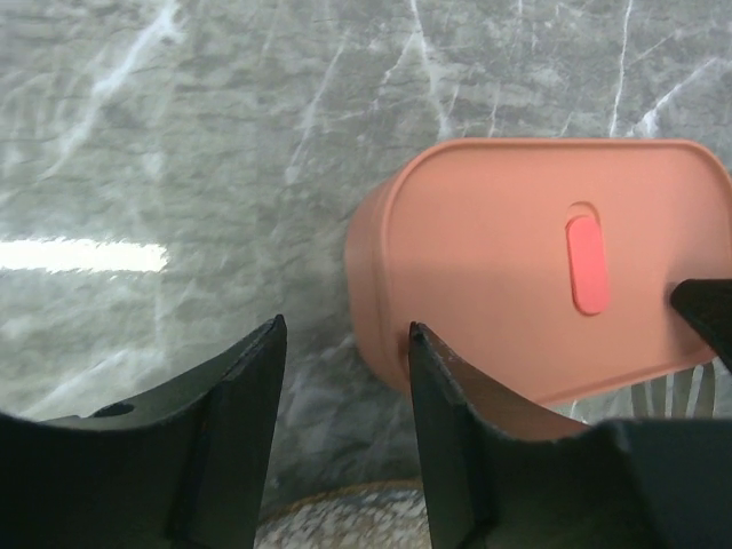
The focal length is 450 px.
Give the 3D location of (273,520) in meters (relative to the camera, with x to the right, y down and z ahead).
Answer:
(-0.033, 0.089, 0.162)

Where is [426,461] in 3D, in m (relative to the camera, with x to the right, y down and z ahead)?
(0.015, 0.045, 0.108)

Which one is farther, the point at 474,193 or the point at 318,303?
the point at 318,303

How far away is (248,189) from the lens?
0.184 m

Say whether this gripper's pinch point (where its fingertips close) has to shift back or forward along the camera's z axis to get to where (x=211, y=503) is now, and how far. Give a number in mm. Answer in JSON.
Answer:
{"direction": "back", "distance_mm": 69}

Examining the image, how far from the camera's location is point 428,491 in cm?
10.4

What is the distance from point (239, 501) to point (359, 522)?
0.327 feet

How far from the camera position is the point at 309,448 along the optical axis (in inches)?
7.42

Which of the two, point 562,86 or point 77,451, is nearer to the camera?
point 77,451

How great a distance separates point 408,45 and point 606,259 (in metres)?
0.133

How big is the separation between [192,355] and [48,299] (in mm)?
54

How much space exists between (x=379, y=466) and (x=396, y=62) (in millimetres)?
185

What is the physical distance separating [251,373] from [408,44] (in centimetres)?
17.7

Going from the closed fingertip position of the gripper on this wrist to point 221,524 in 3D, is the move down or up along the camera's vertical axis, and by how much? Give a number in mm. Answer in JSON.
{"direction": "down", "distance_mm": 30}

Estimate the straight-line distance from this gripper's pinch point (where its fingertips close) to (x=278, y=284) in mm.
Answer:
50

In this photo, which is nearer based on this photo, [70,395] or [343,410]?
[70,395]

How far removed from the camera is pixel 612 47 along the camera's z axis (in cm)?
25.7

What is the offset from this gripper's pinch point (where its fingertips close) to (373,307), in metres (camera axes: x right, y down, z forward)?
(0.009, -0.007, 0.008)

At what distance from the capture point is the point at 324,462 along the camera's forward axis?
0.190 meters

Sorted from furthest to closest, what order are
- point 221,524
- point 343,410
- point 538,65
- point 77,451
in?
1. point 538,65
2. point 343,410
3. point 221,524
4. point 77,451

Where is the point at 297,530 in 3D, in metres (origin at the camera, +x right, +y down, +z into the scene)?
(-0.025, 0.096, 0.170)

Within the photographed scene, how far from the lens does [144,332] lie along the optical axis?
169 mm

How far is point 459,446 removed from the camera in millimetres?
70

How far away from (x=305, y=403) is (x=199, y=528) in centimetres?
11.3

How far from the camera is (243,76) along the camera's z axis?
185 mm

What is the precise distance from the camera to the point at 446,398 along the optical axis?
84mm

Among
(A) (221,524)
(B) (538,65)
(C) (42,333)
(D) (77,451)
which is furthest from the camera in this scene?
(B) (538,65)
